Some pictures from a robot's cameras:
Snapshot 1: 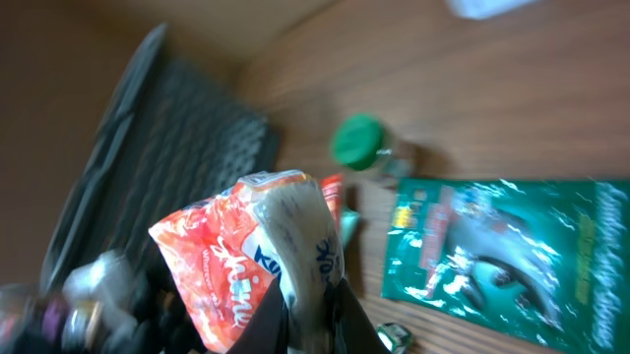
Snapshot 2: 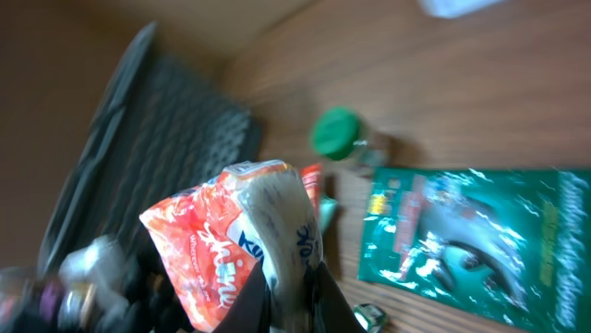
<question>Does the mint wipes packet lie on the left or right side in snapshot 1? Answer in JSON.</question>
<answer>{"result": "right"}</answer>
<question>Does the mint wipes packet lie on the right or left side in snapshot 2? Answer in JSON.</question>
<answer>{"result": "right"}</answer>
